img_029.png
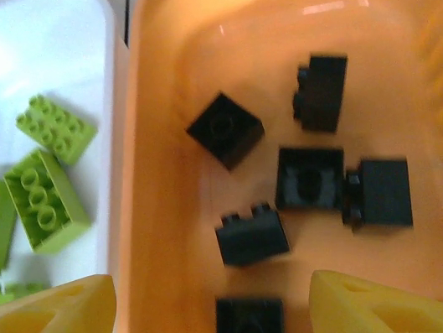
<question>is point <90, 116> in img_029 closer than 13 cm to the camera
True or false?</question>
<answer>False</answer>
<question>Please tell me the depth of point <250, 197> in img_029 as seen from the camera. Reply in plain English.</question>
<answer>The estimated depth of point <250, 197> in img_029 from the camera is 19.3 cm.</answer>
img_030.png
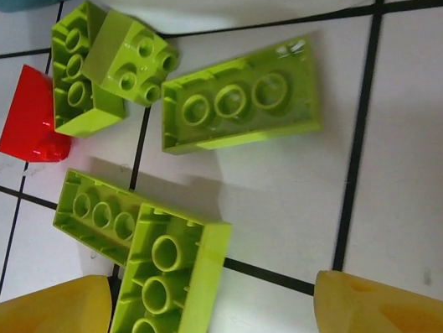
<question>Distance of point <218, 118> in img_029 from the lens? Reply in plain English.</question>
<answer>Point <218, 118> in img_029 sits 19.1 cm from the camera.</answer>
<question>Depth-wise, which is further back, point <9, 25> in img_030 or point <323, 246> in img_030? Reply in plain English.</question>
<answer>Of point <9, 25> in img_030 and point <323, 246> in img_030, the one sitting further away is point <9, 25> in img_030.</answer>
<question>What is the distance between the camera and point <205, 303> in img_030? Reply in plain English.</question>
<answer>Point <205, 303> in img_030 lies at roughly 12.1 cm from the camera.</answer>
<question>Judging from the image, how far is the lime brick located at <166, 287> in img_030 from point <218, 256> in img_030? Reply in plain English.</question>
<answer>Straight-line distance, the lime brick located at <166, 287> in img_030 to point <218, 256> in img_030: 2.2 cm.</answer>
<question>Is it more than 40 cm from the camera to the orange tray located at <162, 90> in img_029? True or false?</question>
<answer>False</answer>
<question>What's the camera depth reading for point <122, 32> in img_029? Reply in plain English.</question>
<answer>From the lens, point <122, 32> in img_029 is about 26.4 cm away.</answer>
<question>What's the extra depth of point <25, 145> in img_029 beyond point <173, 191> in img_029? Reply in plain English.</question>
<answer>The depth of point <25, 145> in img_029 minus the depth of point <173, 191> in img_029 comes out to 6.4 cm.</answer>
